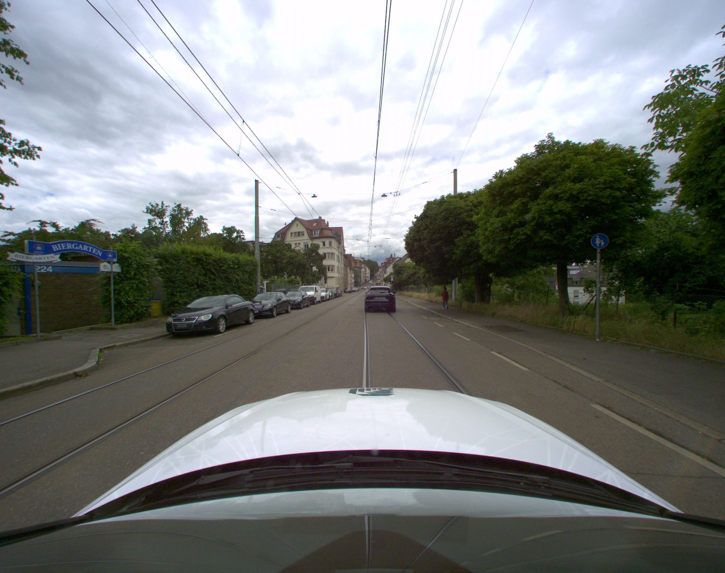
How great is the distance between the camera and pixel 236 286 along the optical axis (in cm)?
1887

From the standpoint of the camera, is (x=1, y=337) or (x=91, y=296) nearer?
(x=1, y=337)

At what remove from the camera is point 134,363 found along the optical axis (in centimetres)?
589

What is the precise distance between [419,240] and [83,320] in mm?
16594

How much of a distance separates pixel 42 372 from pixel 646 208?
14.4 metres

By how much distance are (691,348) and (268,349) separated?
9.49 metres

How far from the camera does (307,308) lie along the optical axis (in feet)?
70.5

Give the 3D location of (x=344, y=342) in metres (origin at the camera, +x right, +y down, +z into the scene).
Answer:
(-0.66, 1.62, 7.80)

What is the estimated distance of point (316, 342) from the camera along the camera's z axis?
777 cm

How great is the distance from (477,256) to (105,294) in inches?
620

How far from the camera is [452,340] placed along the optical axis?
794 cm

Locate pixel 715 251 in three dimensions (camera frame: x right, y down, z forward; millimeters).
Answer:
(6733, -641, 5247)

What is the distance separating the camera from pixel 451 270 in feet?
54.8

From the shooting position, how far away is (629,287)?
52.8 feet

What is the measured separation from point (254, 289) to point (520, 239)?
1937 cm

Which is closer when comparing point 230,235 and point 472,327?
point 472,327

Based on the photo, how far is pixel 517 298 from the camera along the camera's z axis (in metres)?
14.6

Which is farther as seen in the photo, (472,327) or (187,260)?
(187,260)

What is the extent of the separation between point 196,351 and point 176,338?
3586 mm

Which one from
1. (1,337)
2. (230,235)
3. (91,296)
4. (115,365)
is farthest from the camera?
(230,235)

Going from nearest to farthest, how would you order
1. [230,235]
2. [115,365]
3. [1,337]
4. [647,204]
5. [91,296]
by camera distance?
[115,365] → [647,204] → [1,337] → [91,296] → [230,235]

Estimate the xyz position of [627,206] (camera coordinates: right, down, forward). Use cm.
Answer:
(720, -214, 753)

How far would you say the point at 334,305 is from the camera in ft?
77.2
